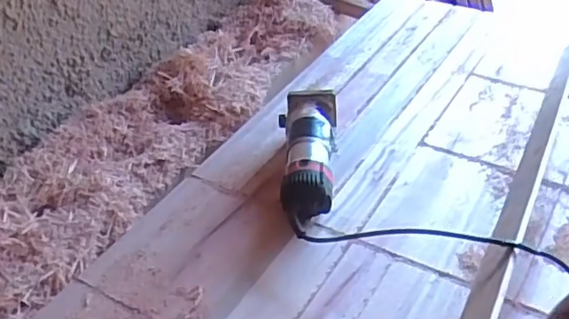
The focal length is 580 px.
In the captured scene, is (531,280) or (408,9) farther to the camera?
(408,9)

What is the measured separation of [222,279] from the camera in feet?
2.55

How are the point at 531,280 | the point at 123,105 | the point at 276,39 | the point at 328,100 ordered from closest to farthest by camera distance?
1. the point at 531,280
2. the point at 328,100
3. the point at 123,105
4. the point at 276,39

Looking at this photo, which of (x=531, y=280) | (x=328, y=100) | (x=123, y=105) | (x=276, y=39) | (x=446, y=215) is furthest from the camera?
(x=276, y=39)

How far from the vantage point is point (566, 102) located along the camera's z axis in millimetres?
992

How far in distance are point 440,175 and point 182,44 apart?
2.153ft

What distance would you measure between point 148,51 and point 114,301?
0.62 m

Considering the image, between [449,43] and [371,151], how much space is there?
413 mm

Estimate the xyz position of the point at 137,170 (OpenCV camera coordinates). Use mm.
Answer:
(-255, 19, 1015)

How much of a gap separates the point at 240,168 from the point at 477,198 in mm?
379

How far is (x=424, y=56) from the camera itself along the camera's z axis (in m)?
1.20

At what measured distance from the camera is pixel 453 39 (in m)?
1.25

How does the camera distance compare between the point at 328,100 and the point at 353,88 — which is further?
the point at 353,88

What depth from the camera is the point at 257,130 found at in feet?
3.42

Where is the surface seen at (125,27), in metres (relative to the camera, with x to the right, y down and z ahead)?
(-0.312, -0.260, 1.145)

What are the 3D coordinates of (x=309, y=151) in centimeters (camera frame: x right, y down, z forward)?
(3.8, -1.3, 87.0)

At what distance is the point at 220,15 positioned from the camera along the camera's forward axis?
142.4 centimetres

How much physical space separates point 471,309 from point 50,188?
67.8cm

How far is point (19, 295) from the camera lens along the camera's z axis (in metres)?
0.81

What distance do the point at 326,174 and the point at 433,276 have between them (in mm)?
206

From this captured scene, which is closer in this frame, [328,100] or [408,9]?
[328,100]

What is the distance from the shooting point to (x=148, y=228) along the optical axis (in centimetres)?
86.9

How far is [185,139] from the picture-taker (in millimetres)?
1084
